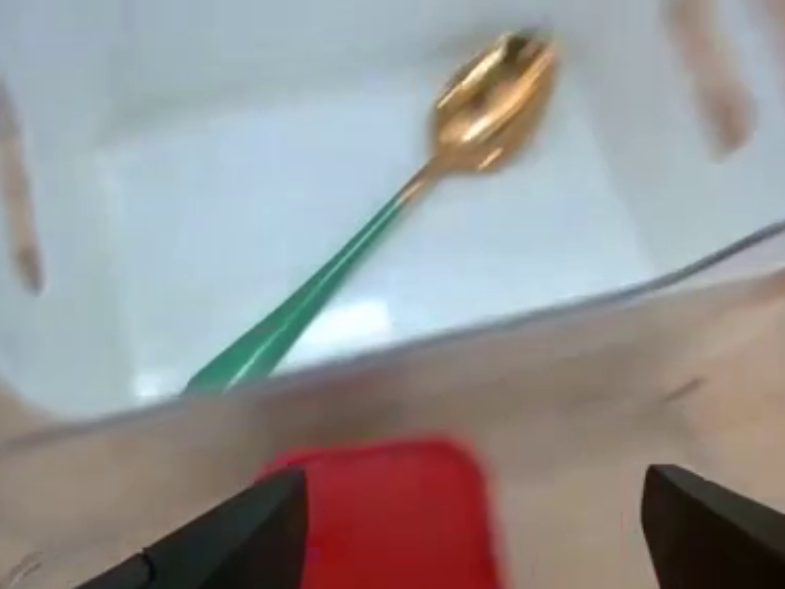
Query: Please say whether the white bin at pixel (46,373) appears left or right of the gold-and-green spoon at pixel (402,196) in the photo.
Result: left
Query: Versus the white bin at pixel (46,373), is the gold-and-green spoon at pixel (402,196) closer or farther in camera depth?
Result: farther
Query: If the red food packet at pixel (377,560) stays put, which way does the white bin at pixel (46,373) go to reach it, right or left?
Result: right
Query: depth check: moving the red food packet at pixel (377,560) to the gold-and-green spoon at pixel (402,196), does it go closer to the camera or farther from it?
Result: farther
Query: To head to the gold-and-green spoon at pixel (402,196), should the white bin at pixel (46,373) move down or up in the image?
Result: up
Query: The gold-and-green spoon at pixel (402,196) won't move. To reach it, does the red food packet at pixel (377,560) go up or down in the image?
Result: up
